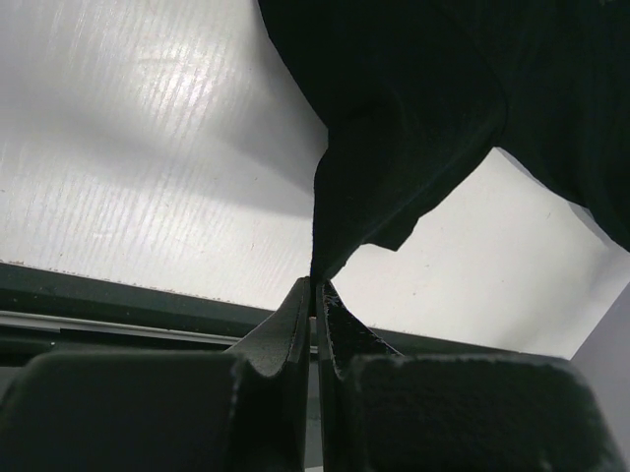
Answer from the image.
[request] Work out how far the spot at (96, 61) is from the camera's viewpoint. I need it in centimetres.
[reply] 15.8
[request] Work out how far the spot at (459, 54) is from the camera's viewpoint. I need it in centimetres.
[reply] 24.7
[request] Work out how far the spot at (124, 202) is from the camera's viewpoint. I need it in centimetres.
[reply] 18.9
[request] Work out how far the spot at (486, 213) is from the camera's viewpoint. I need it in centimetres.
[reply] 34.7
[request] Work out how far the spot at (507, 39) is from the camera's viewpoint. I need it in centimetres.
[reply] 26.5
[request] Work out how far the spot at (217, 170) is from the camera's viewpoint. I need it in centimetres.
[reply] 20.5
